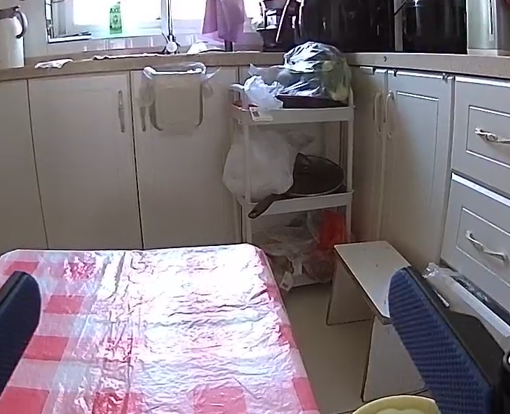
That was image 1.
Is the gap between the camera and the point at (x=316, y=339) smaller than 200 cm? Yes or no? Yes
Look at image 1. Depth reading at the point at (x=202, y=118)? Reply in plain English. About 136 cm from the camera.
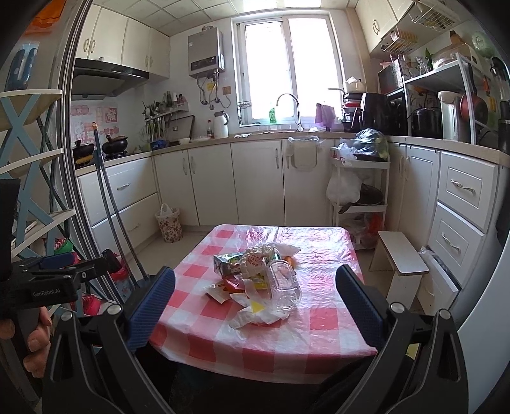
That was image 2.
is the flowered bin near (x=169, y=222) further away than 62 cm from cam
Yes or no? Yes
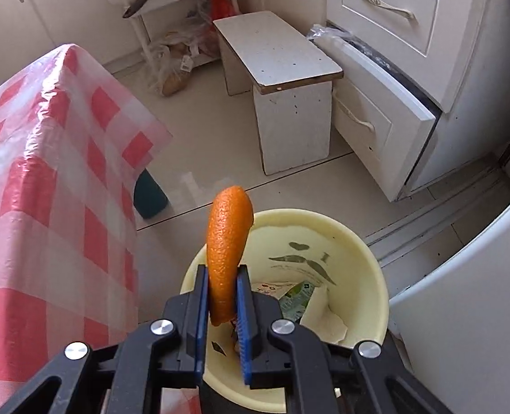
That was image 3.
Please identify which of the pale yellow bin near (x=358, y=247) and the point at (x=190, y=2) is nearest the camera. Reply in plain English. It looks like the pale yellow bin near (x=358, y=247) is nearer.
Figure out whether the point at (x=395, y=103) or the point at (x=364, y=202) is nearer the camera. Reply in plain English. That's the point at (x=395, y=103).
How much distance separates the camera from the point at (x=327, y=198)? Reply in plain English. 62 cm, roughly.
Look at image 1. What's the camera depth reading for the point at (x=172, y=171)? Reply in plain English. Depth: 147 cm.
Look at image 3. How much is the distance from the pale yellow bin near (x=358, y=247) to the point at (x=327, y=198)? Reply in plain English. I'd say 34 cm.
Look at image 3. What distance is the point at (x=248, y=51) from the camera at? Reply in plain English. Around 51 cm.
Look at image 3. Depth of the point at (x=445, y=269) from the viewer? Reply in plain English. Estimated at 24 cm.
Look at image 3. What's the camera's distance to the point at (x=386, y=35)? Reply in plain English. Its depth is about 35 cm.
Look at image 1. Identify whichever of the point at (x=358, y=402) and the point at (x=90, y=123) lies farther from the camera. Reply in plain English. My answer is the point at (x=90, y=123).
